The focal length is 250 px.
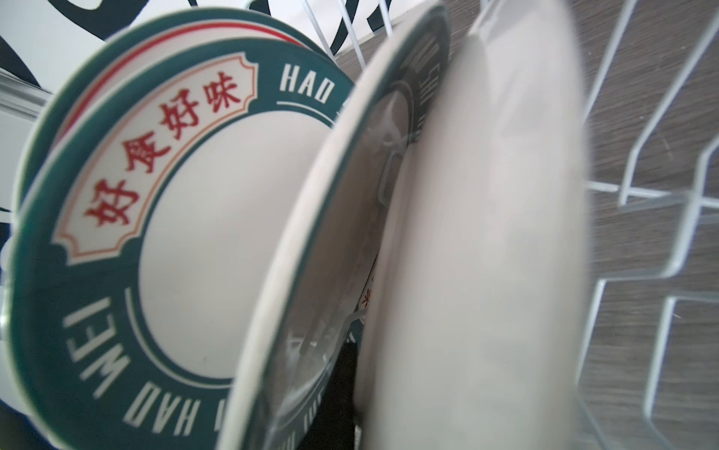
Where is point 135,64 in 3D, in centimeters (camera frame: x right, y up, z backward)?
(-7.4, 4.6, -8.0)

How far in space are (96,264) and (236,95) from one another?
7.1cm

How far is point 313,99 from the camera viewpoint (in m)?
0.124

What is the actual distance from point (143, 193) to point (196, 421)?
8.9cm

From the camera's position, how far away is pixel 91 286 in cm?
7.8

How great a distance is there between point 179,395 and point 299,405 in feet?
0.229

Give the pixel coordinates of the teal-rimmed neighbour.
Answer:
(311, 273)

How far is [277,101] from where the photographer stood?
113 millimetres

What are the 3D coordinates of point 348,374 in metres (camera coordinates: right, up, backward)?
(-0.005, -0.044, -0.076)

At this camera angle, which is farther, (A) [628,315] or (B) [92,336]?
(A) [628,315]

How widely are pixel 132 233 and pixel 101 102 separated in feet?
0.127

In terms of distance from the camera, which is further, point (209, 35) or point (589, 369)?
point (589, 369)

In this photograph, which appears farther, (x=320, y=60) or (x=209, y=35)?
(x=320, y=60)

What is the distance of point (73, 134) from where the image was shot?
69mm

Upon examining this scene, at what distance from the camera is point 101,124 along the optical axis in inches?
2.87

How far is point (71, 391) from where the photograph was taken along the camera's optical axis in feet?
0.240

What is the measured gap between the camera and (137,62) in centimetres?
8.0

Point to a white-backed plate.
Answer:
(487, 233)

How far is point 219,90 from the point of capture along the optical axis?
0.095 metres
